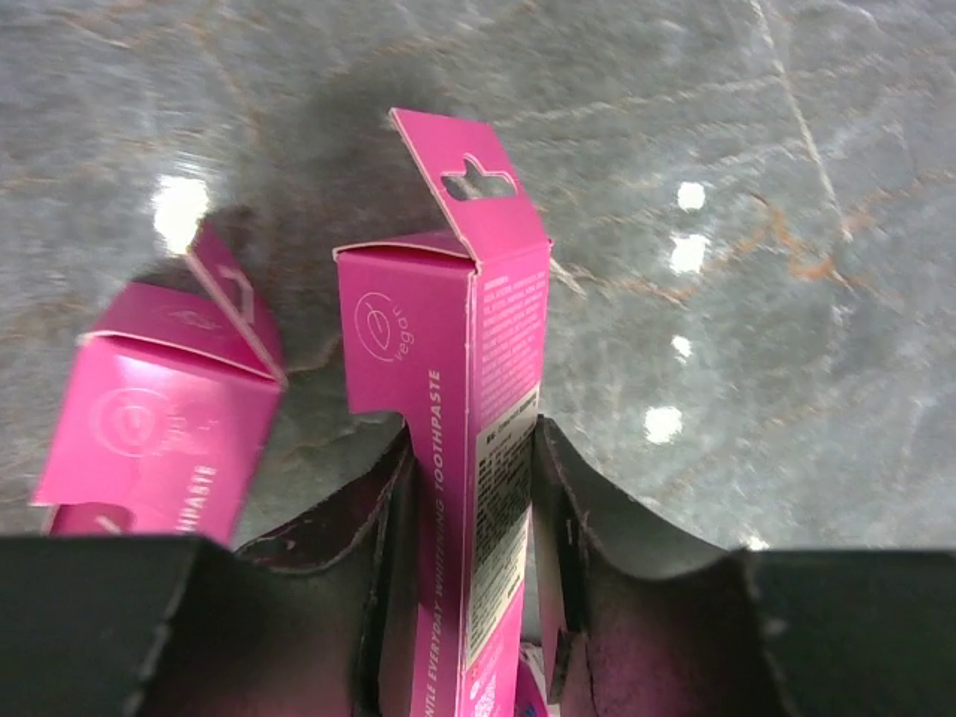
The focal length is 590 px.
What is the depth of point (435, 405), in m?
0.106
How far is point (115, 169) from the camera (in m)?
0.118
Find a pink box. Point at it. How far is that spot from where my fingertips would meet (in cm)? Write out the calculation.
Where the fingertips would meet: pixel (479, 434), depth ≈ 14.9 cm
Pink box: pixel (177, 381), depth ≈ 9.9 cm
Ahead = object depth - fingertip depth = 9.9 - 14.9 = -5.0 cm
Right of the fingertips ≈ -5.1 cm
Down from the fingertips ≈ -1.5 cm
Distance = sqrt(ahead^2 + right^2 + down^2) = sqrt((-5.0)^2 + (-5.1)^2 + (-1.5)^2) = 7.3 cm
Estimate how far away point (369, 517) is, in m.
0.085
